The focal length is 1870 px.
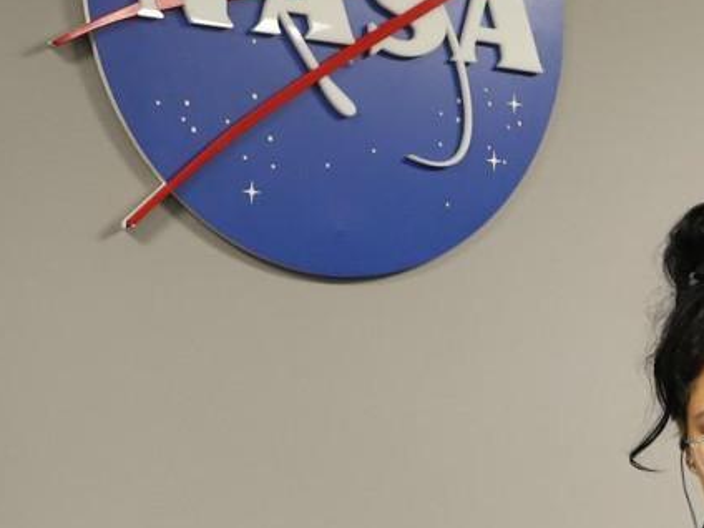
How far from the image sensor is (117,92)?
9.15 feet

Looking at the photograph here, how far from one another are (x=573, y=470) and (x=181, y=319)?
0.81 m

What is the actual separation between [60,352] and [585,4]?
1146 millimetres

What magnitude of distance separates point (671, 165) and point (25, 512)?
1365 mm

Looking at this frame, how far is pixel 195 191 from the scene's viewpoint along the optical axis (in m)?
2.85

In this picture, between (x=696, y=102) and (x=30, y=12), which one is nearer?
(x=30, y=12)

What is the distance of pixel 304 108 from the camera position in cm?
296

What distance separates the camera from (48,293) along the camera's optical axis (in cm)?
275

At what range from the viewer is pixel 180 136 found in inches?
112

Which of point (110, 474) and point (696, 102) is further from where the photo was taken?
point (696, 102)

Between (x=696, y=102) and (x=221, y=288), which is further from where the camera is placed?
(x=696, y=102)

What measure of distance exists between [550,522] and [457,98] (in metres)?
0.75

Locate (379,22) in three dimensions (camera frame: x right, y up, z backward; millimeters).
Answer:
(45, 385, -3030)

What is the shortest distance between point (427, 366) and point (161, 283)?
49cm

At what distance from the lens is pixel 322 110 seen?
9.75ft

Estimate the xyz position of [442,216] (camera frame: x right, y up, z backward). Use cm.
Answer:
(15, 8, -309)

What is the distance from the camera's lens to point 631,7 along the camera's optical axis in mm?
3348

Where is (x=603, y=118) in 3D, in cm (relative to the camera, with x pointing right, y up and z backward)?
(45, 26, -331)

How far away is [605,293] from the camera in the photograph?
3.31 meters

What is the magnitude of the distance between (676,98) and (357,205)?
741mm

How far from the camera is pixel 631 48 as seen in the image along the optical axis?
3.35 metres
